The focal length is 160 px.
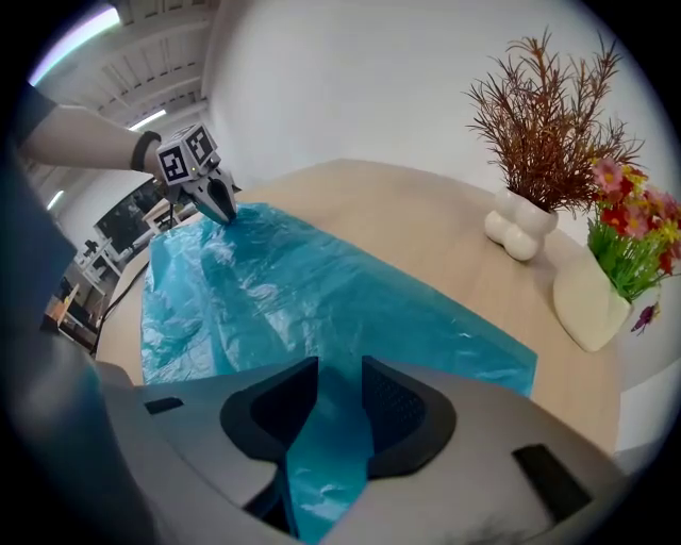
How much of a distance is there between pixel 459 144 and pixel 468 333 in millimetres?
572

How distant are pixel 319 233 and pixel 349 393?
0.20 m

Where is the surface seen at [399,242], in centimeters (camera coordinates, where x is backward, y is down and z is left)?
(-20.5, -4.4, -7.8)

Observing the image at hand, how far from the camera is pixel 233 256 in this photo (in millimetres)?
216

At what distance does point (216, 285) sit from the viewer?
6.97 inches

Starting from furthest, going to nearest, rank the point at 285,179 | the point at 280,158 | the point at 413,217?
the point at 280,158 → the point at 285,179 → the point at 413,217

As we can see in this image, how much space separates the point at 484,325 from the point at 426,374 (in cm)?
10.3

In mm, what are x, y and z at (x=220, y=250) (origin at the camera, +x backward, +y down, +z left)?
(-230, -41, 203)

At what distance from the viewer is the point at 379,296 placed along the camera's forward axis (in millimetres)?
149

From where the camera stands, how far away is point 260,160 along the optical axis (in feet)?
4.69

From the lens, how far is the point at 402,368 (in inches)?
2.96

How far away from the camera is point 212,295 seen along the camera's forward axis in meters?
0.17

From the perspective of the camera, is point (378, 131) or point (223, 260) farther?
point (378, 131)

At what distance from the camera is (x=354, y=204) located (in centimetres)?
29.4

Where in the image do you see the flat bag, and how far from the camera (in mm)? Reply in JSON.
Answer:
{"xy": [299, 297], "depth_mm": 156}

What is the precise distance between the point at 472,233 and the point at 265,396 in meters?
0.31

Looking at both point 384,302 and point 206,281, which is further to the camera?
point 206,281

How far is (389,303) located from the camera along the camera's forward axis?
14.2cm
